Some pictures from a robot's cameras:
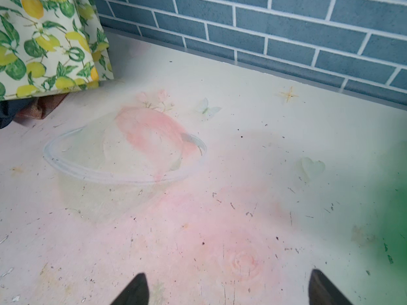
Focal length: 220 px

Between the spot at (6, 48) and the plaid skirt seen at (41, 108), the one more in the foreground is the spot at (6, 48).
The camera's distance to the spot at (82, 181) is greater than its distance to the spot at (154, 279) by 0.083 m.
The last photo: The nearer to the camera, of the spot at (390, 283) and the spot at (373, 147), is the spot at (390, 283).
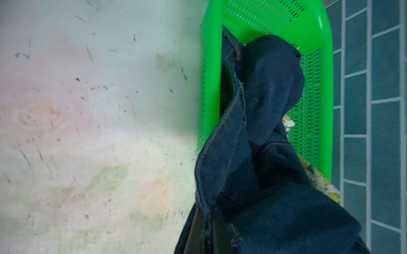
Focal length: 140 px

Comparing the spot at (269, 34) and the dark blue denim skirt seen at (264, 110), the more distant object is the spot at (269, 34).
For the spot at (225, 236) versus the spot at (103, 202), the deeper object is the spot at (103, 202).
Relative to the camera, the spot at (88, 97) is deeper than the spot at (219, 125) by 0.057 m.
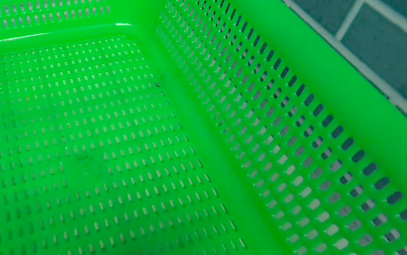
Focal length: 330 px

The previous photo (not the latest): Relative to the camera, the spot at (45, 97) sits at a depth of 0.150 m.
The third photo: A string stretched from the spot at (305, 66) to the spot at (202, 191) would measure 0.098 m.
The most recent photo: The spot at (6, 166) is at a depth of 0.204 m.
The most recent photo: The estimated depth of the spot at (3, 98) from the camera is 0.239 m.
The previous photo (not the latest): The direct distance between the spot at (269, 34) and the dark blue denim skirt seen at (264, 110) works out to 0.172 m.
